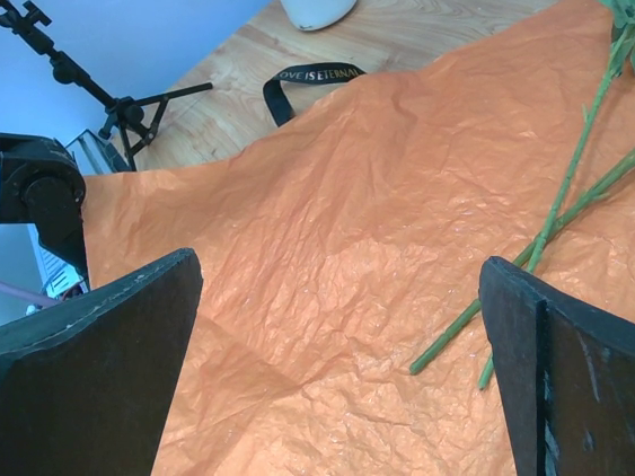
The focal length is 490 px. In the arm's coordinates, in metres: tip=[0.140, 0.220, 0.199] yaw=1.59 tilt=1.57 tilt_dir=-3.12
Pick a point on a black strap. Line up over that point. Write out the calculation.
Black strap: at (324, 72)
Where the gripper would land: (471, 423)
Error right in the picture ≈ -0.110 m
Error up in the picture ≈ 0.386 m
Picture right, in the arm's axes = (cos(yaw), sin(yaw)) = (cos(1.59), sin(1.59)) = (-0.019, 1.000)
Picture up, in the arm's axes = (-sin(yaw), cos(yaw)) = (-1.000, -0.019)
Move = error right × picture right + error up × picture up = -0.110 × (-0.019, 1.000) + 0.386 × (-1.000, -0.019) = (-0.384, -0.117) m
Target = tip + move = (0.140, 0.220) + (-0.384, -0.117) = (-0.244, 0.103) m
Length of the move = √((-0.384)² + (-0.117)²) = 0.401 m
Lined up before moving (within 0.02 m)? 0.401 ≥ 0.02, so no
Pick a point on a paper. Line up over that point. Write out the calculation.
Paper: at (343, 227)
Where the gripper would land: (471, 423)
Error right in the picture ≈ -0.082 m
Error up in the picture ≈ 0.162 m
Picture right, in the arm's axes = (cos(yaw), sin(yaw)) = (cos(1.59), sin(1.59)) = (-0.019, 1.000)
Picture up, in the arm's axes = (-sin(yaw), cos(yaw)) = (-1.000, -0.019)
Move = error right × picture right + error up × picture up = -0.082 × (-0.019, 1.000) + 0.162 × (-1.000, -0.019) = (-0.160, -0.085) m
Target = tip + move = (0.140, 0.220) + (-0.160, -0.085) = (-0.020, 0.135) m
Length of the move = √((-0.160)² + (-0.085)²) = 0.181 m
Lined up before moving (within 0.02 m)? 0.181 ≥ 0.02, so no
